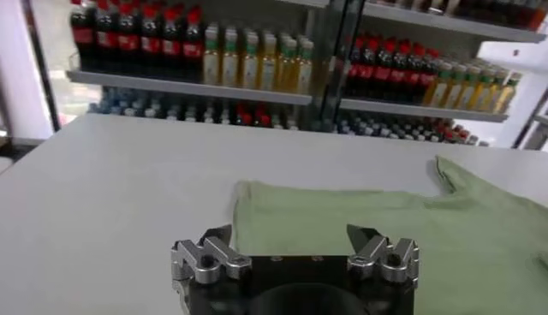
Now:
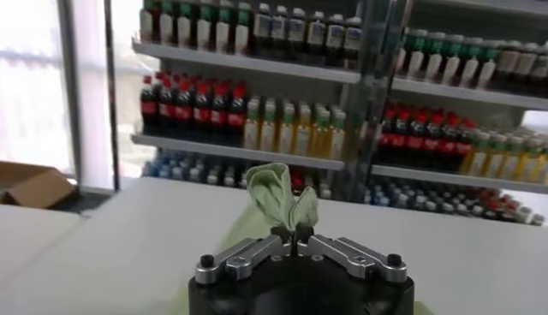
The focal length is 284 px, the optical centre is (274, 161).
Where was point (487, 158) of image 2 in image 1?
[447, 89]
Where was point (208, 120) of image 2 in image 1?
[160, 51]
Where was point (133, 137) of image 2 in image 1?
[69, 74]
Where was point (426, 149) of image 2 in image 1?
[393, 80]
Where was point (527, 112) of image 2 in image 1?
[483, 43]
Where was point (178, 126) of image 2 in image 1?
[124, 59]
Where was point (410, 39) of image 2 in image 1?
out of view
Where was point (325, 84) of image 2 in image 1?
[289, 10]
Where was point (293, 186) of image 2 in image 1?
[260, 124]
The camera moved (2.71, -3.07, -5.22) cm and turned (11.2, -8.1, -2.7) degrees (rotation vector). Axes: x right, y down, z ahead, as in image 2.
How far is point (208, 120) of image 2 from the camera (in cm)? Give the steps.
In image 1: (160, 51)
Lens distortion: small
Corrected for the turn = (160, 51) rotated by (-11.2, 8.1, 2.7) degrees = (213, 111)
Shift in y = 111 - 120 = -9 px, too small to triangulate
Depth ~ 114.1 cm
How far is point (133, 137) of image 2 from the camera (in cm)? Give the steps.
In image 1: (69, 74)
Lens distortion: small
Corrected for the turn = (69, 74) rotated by (-11.2, 8.1, 2.7) degrees = (134, 129)
Shift in y = 129 - 137 = -8 px, too small to triangulate
Depth ~ 115.8 cm
